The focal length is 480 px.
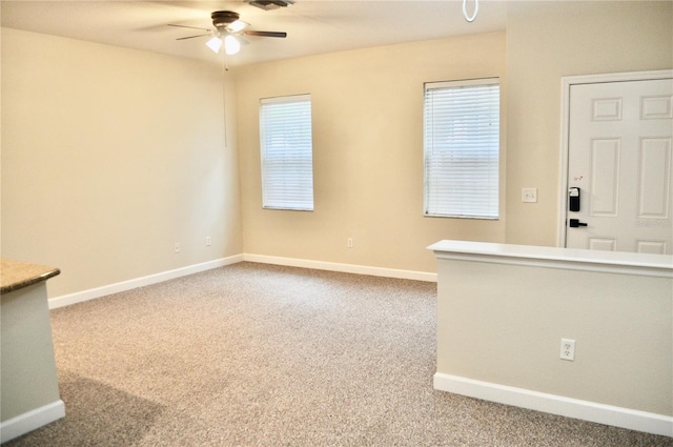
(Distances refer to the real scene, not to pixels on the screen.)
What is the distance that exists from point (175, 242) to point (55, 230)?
4.65ft

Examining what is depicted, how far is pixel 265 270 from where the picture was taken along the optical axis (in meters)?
6.22

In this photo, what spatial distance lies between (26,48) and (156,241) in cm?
230

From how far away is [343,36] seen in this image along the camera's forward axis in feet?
16.3

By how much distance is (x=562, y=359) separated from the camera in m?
2.60

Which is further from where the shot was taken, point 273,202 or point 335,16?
point 273,202

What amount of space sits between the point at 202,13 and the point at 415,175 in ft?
8.96

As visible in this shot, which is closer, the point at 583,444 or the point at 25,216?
the point at 583,444

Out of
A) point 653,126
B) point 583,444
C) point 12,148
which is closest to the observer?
point 583,444

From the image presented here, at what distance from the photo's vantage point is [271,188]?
662 cm

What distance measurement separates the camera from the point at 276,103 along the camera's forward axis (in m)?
6.40

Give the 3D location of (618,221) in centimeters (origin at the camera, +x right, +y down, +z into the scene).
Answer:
(221, -2, 379)

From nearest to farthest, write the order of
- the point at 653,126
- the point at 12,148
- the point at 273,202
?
the point at 653,126 → the point at 12,148 → the point at 273,202

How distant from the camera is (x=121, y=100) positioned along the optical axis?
522 centimetres

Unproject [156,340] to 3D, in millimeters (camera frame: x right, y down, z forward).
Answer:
(-1438, 931, 3859)

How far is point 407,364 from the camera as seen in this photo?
3330 millimetres

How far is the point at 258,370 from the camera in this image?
327 cm

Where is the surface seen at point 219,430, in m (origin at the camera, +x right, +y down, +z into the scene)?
(-0.62, 1.09, 2.54)

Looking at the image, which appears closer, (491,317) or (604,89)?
(491,317)

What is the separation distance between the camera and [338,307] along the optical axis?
463 cm

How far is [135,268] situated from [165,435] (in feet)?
10.9

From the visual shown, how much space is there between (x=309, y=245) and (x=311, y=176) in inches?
35.5

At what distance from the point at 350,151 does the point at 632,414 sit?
407 centimetres
